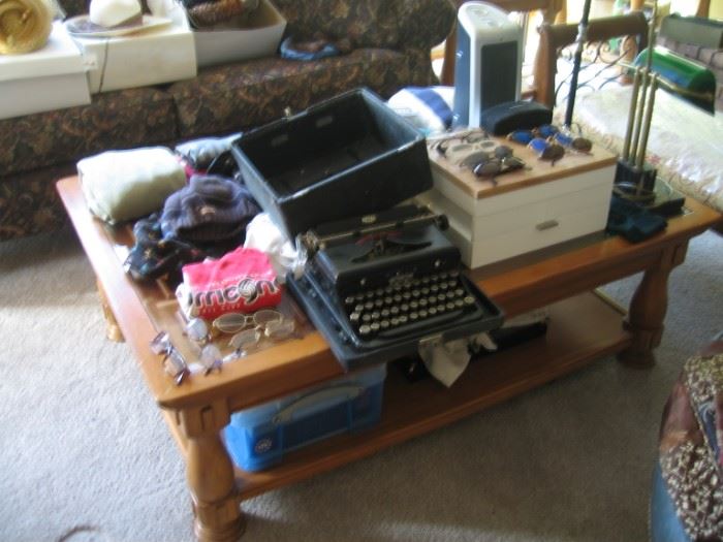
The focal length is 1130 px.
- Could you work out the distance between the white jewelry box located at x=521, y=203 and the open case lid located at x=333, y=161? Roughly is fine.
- about 0.4 m
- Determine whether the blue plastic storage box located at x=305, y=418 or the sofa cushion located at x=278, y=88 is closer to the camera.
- the blue plastic storage box
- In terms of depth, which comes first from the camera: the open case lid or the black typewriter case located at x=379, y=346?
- the black typewriter case
